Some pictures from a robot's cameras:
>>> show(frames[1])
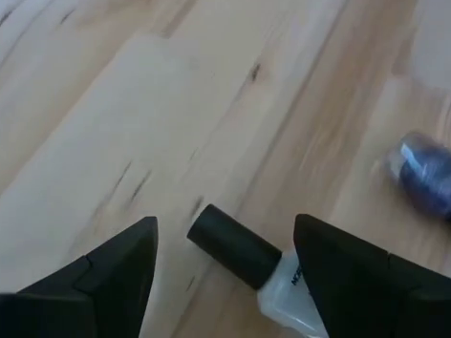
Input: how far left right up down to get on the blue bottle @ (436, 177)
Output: 7.8 cm to the right, then 1.3 cm up
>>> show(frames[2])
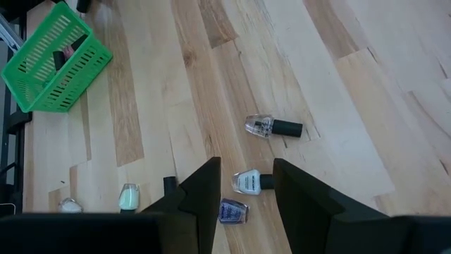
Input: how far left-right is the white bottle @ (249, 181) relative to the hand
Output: 1.5 cm to the right
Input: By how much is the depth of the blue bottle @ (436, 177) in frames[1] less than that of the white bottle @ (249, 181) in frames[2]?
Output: 12.8 cm
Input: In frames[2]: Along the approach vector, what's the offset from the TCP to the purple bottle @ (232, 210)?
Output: about 9.9 cm
